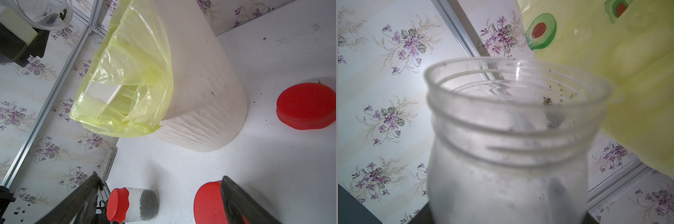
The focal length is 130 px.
- For the fingers to point straight at the loose red cap at [307, 105], how much horizontal and vertical travel is needed, in inches? A rough figure will do.
= 9 to the right, 0 up
- How far is the loose red cap at [307, 105] beyond where the jaws currently end, along the gripper axis, in inches? A rough figure will do.
= 5
